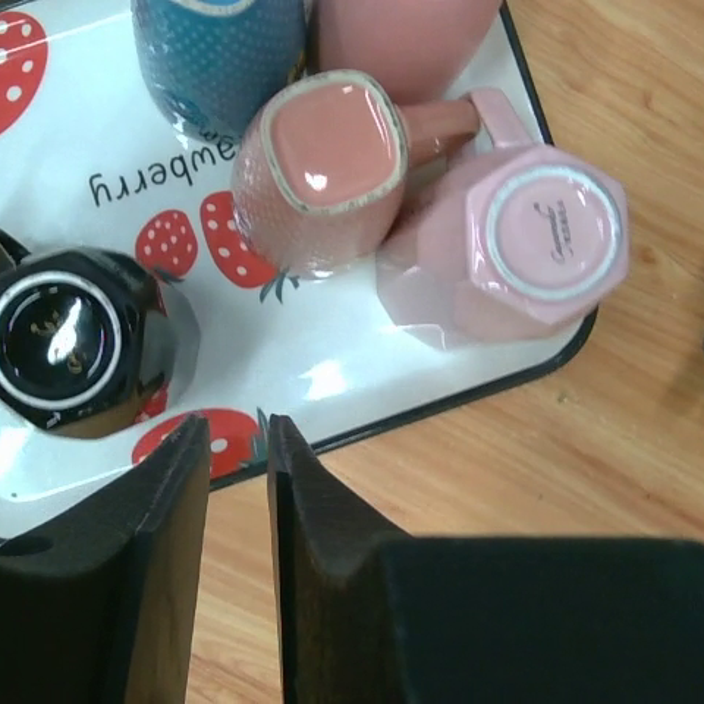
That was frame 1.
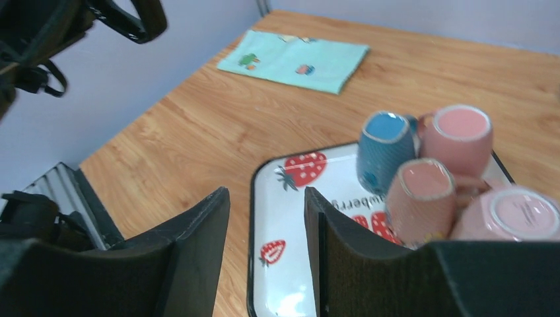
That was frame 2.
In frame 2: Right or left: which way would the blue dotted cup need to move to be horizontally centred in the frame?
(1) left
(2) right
1
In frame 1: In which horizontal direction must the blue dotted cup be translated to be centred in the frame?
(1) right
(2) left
1
